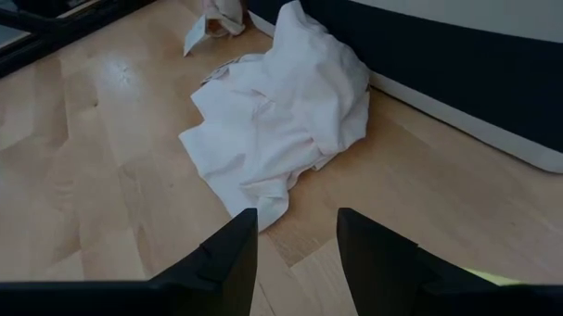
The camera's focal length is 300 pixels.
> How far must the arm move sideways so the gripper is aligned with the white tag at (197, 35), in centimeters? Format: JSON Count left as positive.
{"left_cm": 10}
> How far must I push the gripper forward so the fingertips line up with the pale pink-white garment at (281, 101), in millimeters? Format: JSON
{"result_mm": 118}
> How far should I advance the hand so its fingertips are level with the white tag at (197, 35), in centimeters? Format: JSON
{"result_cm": 31}
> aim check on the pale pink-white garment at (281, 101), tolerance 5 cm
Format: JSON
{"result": true}
